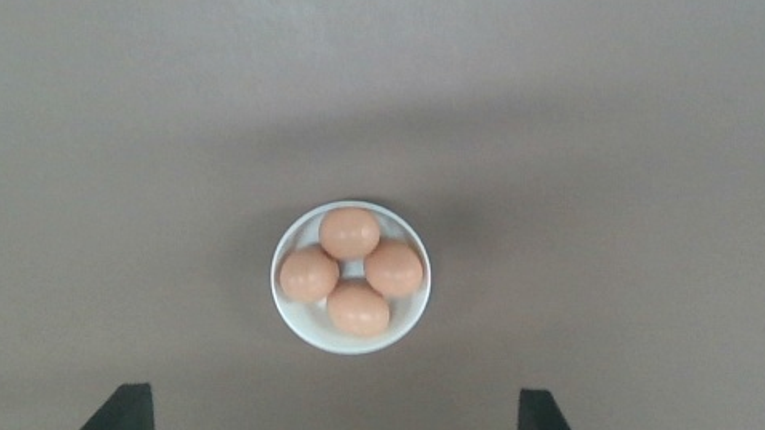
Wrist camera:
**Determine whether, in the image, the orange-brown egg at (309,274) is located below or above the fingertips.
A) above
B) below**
A

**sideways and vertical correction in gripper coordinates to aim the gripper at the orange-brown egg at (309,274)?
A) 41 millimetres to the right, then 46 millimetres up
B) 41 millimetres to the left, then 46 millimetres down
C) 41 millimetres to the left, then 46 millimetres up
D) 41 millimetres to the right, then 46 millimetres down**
B

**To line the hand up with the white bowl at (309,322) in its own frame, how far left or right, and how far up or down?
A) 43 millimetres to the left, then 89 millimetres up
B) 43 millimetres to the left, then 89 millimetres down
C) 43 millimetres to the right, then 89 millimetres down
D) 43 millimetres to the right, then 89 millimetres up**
B

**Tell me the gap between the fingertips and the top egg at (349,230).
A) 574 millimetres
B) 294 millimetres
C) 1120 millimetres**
B

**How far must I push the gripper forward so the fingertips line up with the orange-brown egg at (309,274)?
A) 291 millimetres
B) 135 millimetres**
A

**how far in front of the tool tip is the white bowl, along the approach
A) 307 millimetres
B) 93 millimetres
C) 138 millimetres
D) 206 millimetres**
A

